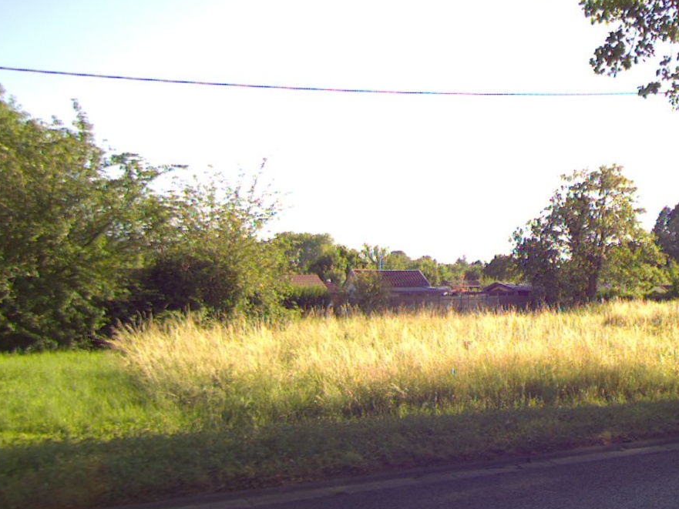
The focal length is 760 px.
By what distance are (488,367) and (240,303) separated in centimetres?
1968

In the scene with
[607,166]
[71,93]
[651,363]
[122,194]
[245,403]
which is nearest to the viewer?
[245,403]

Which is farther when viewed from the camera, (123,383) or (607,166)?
(607,166)

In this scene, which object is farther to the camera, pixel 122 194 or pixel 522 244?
pixel 522 244

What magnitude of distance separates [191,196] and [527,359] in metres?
22.5

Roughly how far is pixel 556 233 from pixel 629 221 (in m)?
8.39

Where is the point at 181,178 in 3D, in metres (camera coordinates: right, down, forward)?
(-6.73, -3.21, 35.20)

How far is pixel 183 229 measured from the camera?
1302 inches

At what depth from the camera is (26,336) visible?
28.3 metres

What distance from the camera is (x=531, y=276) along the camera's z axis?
53.4 m

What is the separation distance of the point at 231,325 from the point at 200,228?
7.50 m

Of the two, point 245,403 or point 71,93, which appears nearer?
point 245,403

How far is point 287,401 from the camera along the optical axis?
14.5 metres

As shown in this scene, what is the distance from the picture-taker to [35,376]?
1702 cm

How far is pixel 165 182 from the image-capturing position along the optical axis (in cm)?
3516

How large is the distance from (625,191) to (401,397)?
46.2 meters

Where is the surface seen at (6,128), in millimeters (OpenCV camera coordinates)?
(-10907, -4043, 27974)

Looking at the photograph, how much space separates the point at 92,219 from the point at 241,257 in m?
5.81

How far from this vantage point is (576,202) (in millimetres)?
54991

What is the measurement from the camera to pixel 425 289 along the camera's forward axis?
1995 inches

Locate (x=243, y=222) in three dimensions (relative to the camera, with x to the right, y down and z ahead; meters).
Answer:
(-4.02, -1.32, 34.36)

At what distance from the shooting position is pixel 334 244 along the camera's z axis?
2367 inches

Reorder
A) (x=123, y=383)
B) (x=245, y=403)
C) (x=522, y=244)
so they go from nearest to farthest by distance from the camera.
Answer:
(x=245, y=403)
(x=123, y=383)
(x=522, y=244)
